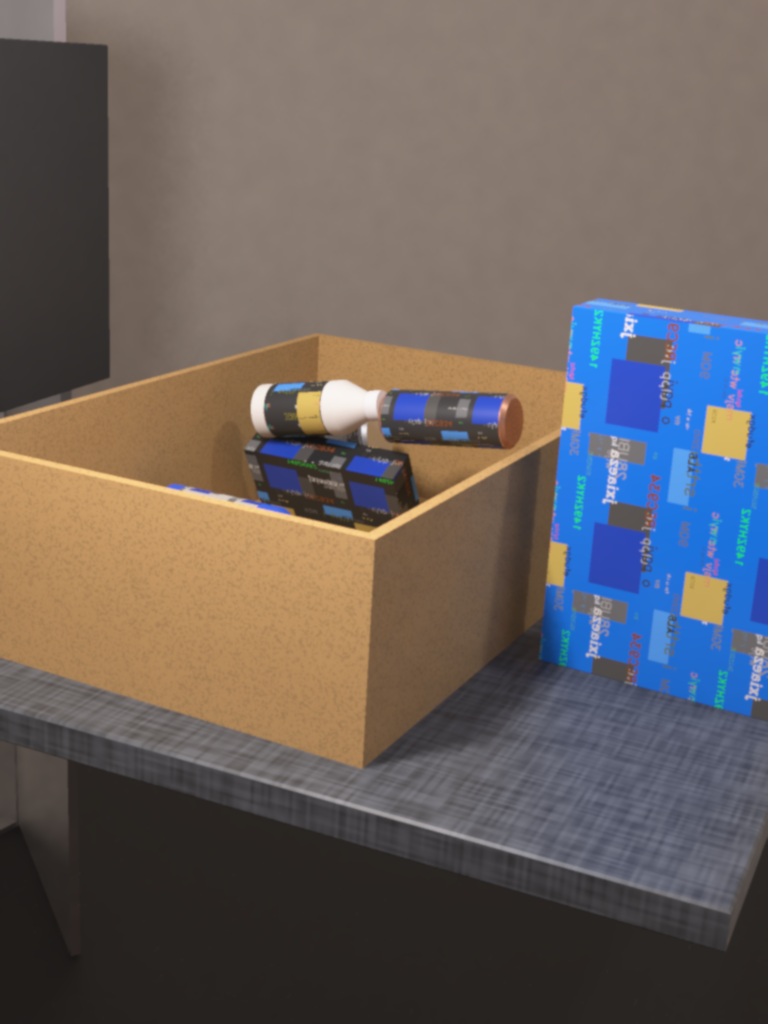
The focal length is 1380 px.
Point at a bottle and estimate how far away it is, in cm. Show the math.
Pixel: (313, 408)
Edges: (317, 381), (319, 435)
Size in pixels = √((319 − 317)² + (435 − 381)²) = 54 px
Physical size ≈ 5.4 cm
Depth = focal length × physical size ÷ size in pixels = 1380 × 5.4 ÷ 54 = 138.0 cm
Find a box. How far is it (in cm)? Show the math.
Pixel: (332, 480)
Edges: (249, 466), (418, 498)
Size in pixels = √((418 − 249)² + (498 − 466)²) = 172 px
Physical size ≈ 18.2 cm
Depth = focal length × physical size ÷ size in pixels = 1380 × 18.2 ÷ 172 = 146.0 cm
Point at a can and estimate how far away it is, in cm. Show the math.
Pixel: (451, 418)
Edges: (378, 416), (522, 422)
Size in pixels = √((522 − 378)² + (422 − 416)²) = 144 px
Physical size ≈ 14.0 cm
Depth = focal length × physical size ÷ size in pixels = 1380 × 14.0 ÷ 144 = 134.2 cm
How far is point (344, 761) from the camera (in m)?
0.973
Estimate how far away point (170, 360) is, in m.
3.564
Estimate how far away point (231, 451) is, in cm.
146.5
